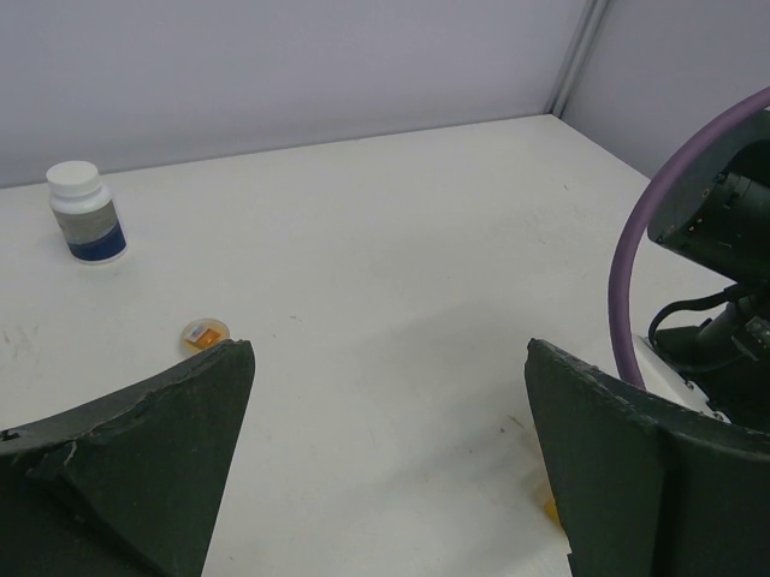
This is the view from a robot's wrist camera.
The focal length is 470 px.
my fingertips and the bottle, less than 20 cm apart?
No.
